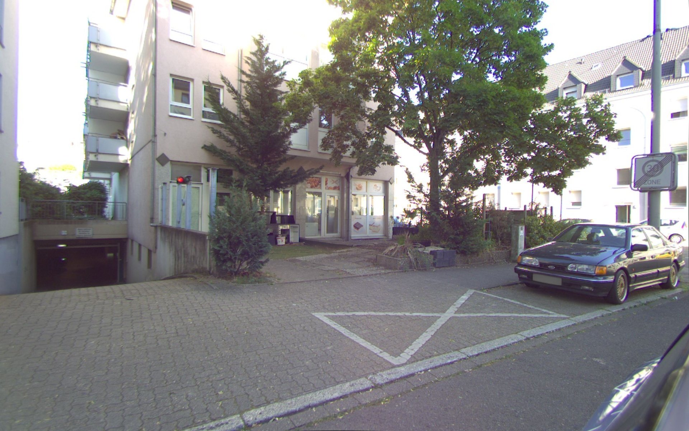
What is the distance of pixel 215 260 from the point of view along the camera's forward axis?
7.04m

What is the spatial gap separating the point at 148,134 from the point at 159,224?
414cm

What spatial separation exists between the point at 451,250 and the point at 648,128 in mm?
27455

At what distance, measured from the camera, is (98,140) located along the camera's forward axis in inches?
720

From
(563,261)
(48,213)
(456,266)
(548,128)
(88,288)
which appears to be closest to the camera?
(563,261)

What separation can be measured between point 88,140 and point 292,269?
52.2 feet

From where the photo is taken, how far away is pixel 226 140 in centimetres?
1212

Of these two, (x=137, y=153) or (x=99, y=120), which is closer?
(x=137, y=153)

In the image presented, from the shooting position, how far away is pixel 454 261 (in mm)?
9532

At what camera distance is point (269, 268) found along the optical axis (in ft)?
27.8

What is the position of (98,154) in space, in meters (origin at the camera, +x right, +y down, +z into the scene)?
(-12.46, -2.82, 18.37)

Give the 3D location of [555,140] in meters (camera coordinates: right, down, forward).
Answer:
(6.77, -2.13, 11.19)

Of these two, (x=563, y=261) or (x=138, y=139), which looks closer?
(x=563, y=261)

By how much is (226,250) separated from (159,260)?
6.89 metres

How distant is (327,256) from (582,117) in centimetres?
916

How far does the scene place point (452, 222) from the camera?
33.6 feet

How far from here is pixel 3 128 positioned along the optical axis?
39.6 ft

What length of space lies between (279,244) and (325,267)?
20.2 ft

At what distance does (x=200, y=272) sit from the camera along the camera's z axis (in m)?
7.78

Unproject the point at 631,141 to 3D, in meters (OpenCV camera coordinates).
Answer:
(24.95, -5.77, 30.44)

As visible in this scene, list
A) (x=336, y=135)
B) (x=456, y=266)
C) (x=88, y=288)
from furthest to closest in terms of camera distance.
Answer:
(x=88, y=288) > (x=336, y=135) > (x=456, y=266)

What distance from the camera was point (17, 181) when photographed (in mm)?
15252

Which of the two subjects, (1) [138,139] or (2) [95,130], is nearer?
(1) [138,139]
